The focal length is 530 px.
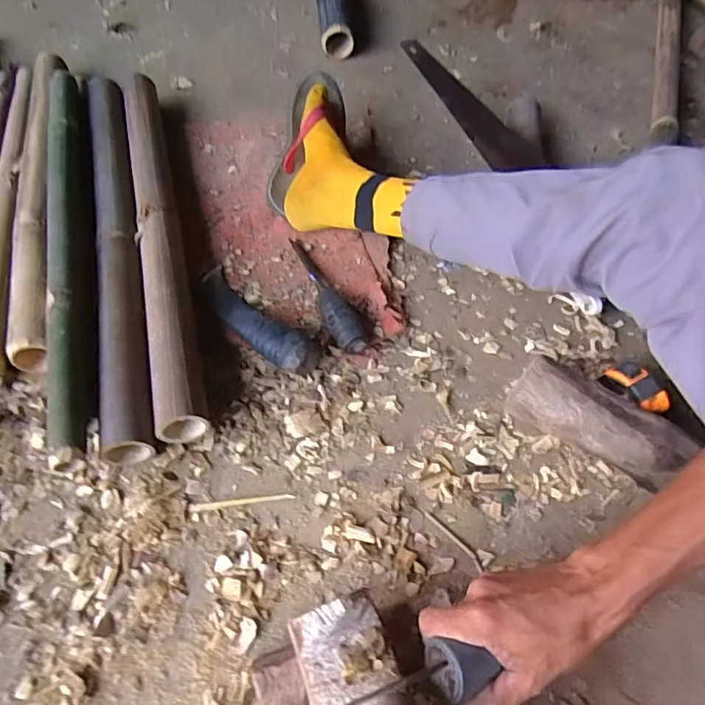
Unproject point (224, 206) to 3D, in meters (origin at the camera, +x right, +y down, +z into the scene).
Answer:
(-0.176, -0.202, 0.728)

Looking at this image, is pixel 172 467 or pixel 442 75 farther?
pixel 442 75

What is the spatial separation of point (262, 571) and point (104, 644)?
137 mm

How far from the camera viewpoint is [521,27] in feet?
3.374

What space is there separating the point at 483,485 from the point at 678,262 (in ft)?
0.852

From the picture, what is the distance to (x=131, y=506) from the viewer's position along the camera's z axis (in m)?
0.499

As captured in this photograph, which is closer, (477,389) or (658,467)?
(658,467)

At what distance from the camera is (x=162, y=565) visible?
47.3 centimetres

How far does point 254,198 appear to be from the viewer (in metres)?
0.733

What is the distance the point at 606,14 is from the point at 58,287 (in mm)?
1079

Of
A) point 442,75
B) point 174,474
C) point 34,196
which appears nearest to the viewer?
point 174,474

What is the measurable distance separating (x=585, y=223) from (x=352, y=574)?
377mm

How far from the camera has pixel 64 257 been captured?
0.574 m

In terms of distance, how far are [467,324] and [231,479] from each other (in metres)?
0.322

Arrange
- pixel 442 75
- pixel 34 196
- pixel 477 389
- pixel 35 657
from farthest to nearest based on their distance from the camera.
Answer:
pixel 442 75
pixel 34 196
pixel 477 389
pixel 35 657

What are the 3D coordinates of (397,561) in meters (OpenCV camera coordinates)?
(0.041, 0.189, 0.478)

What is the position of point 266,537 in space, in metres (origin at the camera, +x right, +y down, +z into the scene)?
(-0.079, 0.171, 0.489)

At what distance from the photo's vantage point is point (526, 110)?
767mm

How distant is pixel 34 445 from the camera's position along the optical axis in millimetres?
524

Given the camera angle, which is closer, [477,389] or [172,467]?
[172,467]

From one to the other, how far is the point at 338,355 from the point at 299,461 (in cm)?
13.1

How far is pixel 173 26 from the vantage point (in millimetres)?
1050

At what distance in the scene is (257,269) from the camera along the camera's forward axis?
0.668 meters
